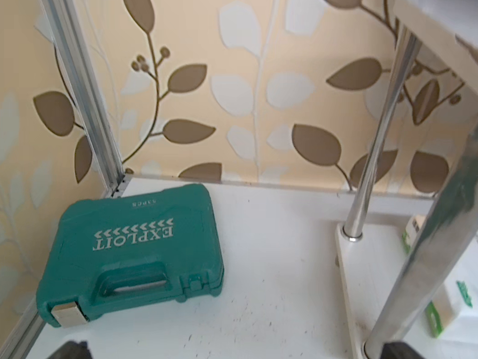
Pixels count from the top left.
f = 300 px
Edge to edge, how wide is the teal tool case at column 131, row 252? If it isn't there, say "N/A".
The teal tool case at column 131, row 252 has a width of 23.9 cm.

